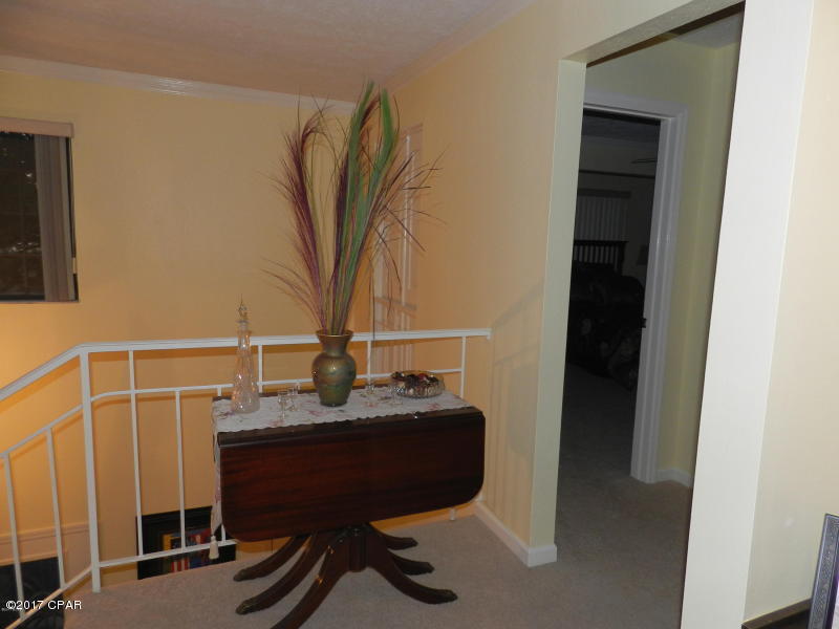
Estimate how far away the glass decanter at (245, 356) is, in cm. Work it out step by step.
Endpoints: (243, 303), (242, 413)
Actual size ~ 39.1 cm
Size in the image = sqrt((243 - 242)**2 + (413 - 303)**2) = 110 px
Focal length ~ 560 px
Depth = focal length * actual size / size in the image = 560 * 39.1 / 110 = 199.1 cm
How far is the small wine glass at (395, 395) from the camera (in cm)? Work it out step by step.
Endpoints: (391, 382), (398, 407)
Actual size ~ 10.1 cm
Size in the image = sqrt((398 - 391)**2 + (407 - 382)**2) = 26 px
Depth = focal length * actual size / size in the image = 560 * 10.1 / 26 = 217.5 cm
